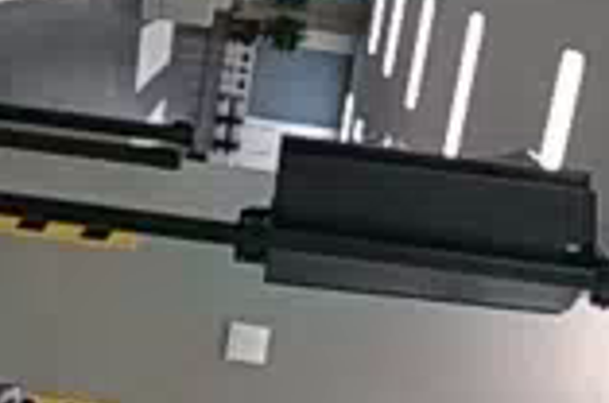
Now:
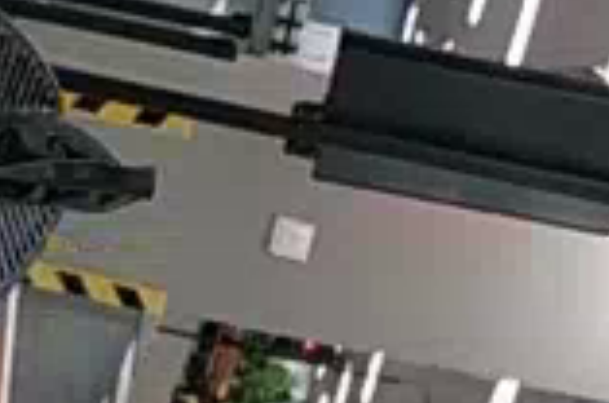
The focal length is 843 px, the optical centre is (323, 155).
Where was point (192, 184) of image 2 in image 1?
[142, 296]
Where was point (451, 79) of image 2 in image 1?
[392, 174]
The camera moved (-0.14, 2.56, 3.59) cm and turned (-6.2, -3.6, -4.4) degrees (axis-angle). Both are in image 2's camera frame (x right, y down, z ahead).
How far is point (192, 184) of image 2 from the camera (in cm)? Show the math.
Same point in image 1: (142, 296)
Lens distortion: small
With the camera's turn undone = (142, 296) rotated by (6.2, 3.6, 4.4) degrees = (192, 191)
Parallax in y = 191 - 184 = 7 px, too small to triangulate
Estimated depth ≈ 258.6 cm
